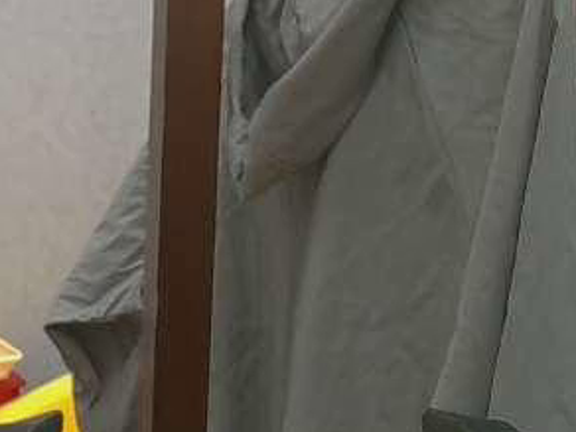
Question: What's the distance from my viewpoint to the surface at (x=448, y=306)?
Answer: Roughly 33.7 centimetres from the viewpoint.

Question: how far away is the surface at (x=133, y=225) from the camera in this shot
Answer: 61.0 centimetres from the camera.

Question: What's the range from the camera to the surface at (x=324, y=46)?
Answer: Close to 35.2 centimetres.

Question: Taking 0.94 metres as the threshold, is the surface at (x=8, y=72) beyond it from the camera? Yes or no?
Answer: yes

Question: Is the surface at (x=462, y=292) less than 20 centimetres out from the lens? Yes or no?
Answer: no

